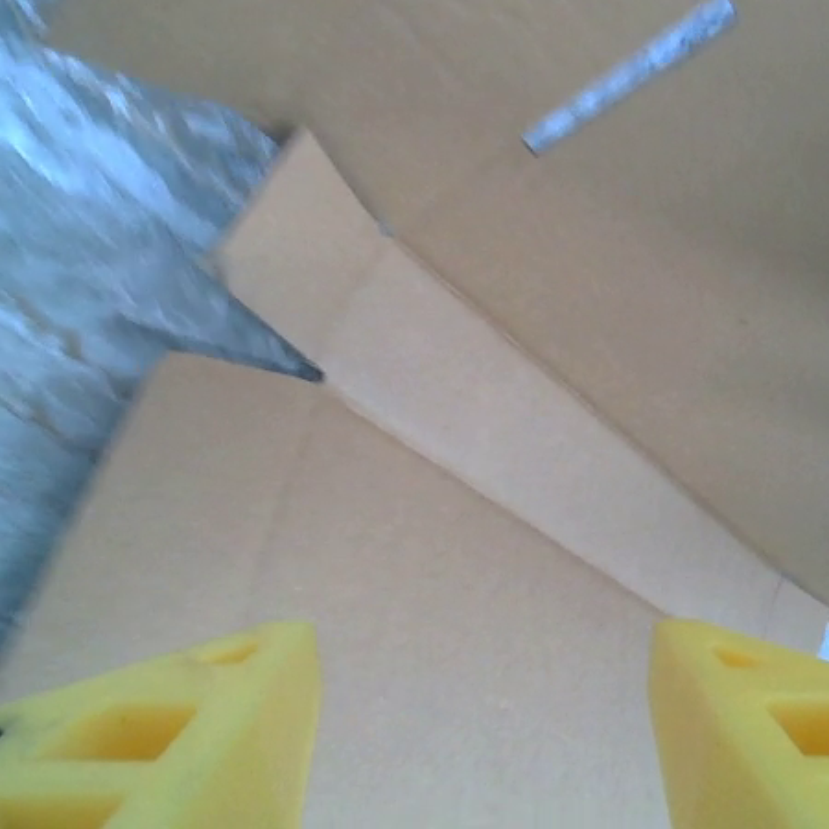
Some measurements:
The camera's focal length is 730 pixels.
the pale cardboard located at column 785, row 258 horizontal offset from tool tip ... 0.099 metres right
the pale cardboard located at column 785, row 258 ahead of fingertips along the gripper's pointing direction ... 0.163 metres
